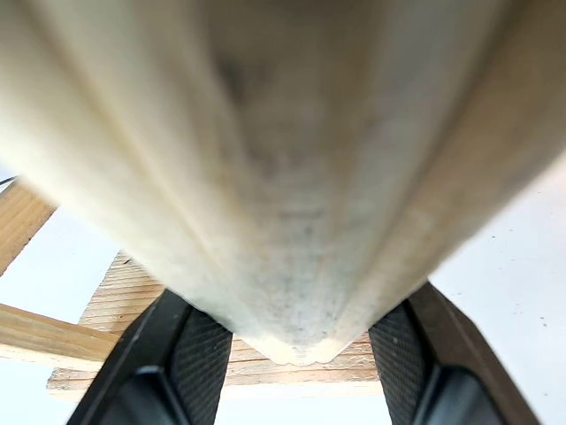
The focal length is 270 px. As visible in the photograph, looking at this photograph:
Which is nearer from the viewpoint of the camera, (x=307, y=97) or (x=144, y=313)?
(x=307, y=97)

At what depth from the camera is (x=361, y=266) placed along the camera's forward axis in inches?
2.14

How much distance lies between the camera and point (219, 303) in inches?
2.55

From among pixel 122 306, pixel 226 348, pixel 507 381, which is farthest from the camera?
pixel 122 306

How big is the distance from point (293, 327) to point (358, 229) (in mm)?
36

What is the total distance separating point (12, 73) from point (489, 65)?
0.191 ft

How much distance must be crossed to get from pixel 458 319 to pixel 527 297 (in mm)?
203

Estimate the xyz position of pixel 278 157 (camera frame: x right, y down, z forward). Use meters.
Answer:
(-0.002, -0.010, 0.038)

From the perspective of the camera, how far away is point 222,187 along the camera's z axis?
4.1cm

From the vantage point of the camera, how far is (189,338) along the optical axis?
0.062m

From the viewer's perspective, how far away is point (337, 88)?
3.3 cm

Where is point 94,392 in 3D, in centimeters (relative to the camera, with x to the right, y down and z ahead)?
(-3.9, 3.2, 5.3)

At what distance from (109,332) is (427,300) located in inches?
6.71

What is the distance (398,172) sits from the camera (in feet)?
0.131

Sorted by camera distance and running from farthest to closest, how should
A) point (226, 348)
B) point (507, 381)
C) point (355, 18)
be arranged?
point (226, 348) → point (507, 381) → point (355, 18)

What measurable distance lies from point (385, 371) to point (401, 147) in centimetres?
6.2

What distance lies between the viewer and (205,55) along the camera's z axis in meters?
0.031

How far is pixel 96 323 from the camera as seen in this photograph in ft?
0.575

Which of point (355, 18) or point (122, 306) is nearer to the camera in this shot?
point (355, 18)

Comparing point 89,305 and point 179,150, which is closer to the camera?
point 179,150

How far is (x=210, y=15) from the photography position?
0.093 feet

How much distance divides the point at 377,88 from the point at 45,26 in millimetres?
39

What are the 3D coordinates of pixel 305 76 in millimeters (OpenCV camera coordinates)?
(2, -18, 32)
